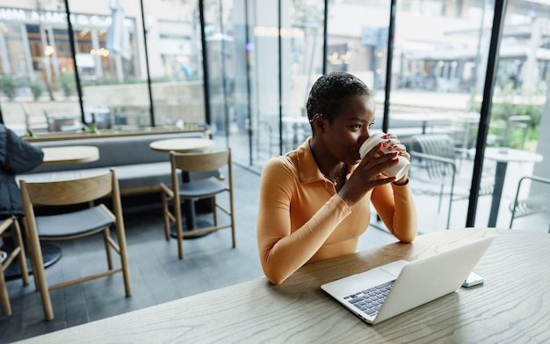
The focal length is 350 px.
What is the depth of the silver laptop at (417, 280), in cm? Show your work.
Opposite edges: (324, 291), (494, 237)
Real size: about 39.7 cm
Size in the image = sqrt((494 - 324)^2 + (291 - 237)^2) = 178 px
Distance from the camera = focal length * real size / size in the image = 350 * 39.7 / 178 = 78.1 cm
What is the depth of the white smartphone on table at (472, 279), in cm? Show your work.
Opposite edges: (463, 282), (483, 282)
Real size: about 5.5 cm
Size in the image = 483 - 463 = 20 px
Distance from the camera = focal length * real size / size in the image = 350 * 5.5 / 20 = 96.2 cm
